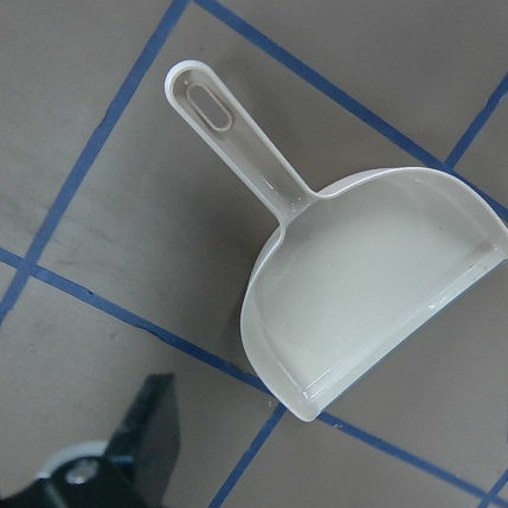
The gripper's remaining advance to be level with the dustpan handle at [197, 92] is 25.8 cm.
